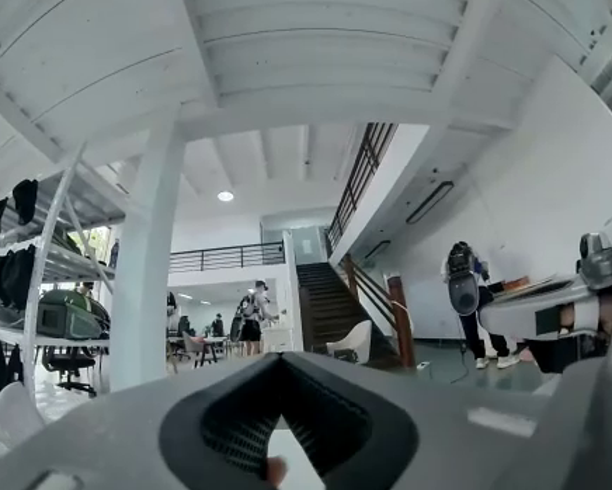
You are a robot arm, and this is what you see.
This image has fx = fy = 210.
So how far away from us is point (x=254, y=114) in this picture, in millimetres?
~1478 mm.

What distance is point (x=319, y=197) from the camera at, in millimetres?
~7882 mm.

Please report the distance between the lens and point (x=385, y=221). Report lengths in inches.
~167.7 in.

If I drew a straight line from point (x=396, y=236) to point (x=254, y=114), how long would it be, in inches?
~179.0 in.

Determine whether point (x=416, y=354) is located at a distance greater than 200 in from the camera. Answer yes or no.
No.

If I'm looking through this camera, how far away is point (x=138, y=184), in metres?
~1.105 m.

